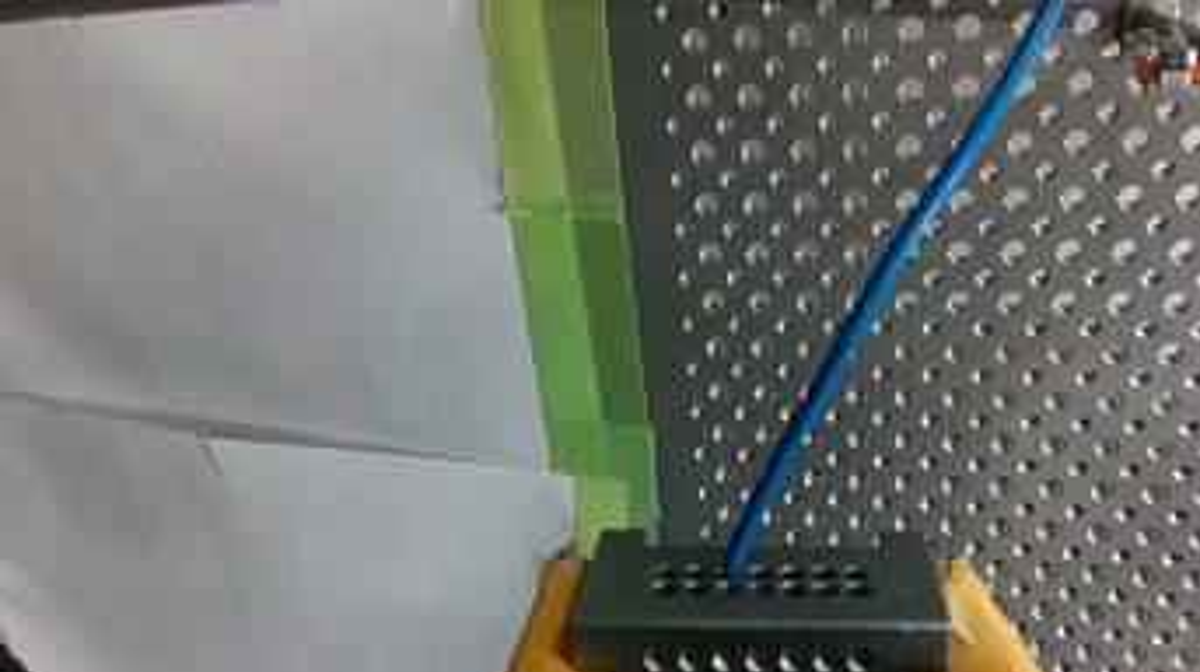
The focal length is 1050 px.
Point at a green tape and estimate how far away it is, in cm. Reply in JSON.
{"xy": [537, 96], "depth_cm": 41.6}
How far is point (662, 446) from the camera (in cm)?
47.1
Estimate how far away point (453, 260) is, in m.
0.46
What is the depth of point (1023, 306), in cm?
41.2
